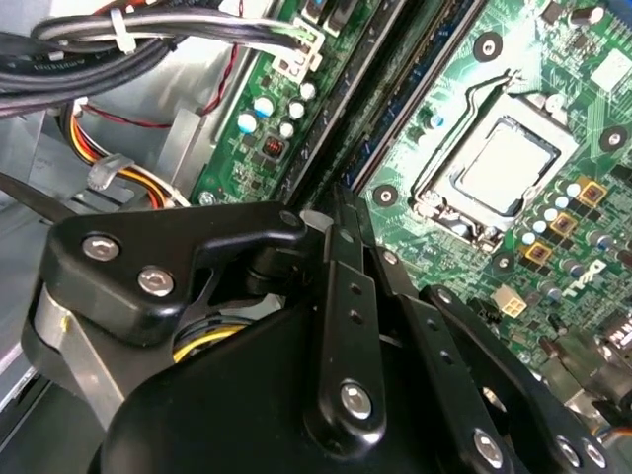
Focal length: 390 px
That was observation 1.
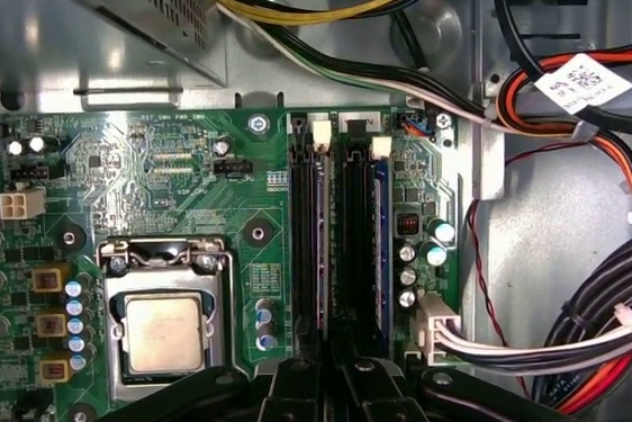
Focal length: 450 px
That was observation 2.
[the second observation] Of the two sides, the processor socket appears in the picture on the left.
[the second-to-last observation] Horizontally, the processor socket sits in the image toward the right.
